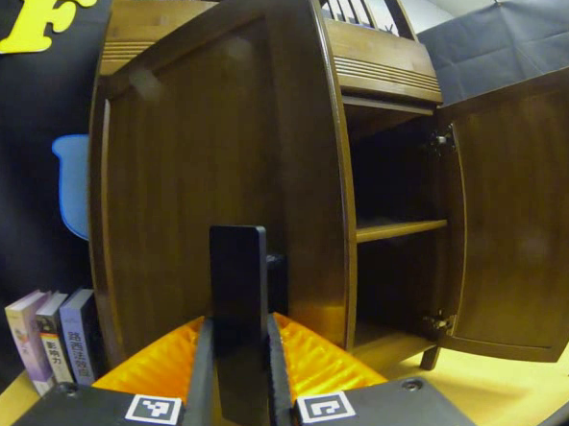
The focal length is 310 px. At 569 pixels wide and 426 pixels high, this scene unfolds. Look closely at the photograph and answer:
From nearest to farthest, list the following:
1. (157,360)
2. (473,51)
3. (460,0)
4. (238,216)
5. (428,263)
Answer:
(157,360), (238,216), (428,263), (473,51), (460,0)

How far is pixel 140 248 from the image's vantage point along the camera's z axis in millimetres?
247

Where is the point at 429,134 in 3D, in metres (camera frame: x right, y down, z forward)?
(0.282, -0.157, 0.525)

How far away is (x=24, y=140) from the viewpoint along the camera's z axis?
0.549 m

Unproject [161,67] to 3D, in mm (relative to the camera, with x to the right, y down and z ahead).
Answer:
(-100, -138, 215)

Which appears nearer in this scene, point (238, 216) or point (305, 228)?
point (305, 228)

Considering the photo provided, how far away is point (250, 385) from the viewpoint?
12.3 centimetres

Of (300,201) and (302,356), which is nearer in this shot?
(302,356)

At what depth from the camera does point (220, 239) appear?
0.440ft

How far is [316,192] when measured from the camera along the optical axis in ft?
0.496

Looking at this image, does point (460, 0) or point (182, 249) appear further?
point (460, 0)

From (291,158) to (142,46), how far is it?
11.97 inches

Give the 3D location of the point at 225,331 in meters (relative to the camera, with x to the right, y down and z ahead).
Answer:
(-0.024, 0.062, 0.130)

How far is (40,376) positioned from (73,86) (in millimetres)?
788

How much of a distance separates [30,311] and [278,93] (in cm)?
51.4

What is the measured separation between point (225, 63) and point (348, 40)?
13.80 inches

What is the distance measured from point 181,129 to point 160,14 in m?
0.273

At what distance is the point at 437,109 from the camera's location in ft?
1.611

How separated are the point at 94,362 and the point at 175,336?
46.1 centimetres

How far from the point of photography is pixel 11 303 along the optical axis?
530mm

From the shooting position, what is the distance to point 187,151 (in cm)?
20.2

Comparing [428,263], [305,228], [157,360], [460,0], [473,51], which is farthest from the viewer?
[460,0]

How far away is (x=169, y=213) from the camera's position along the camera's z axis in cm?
21.8
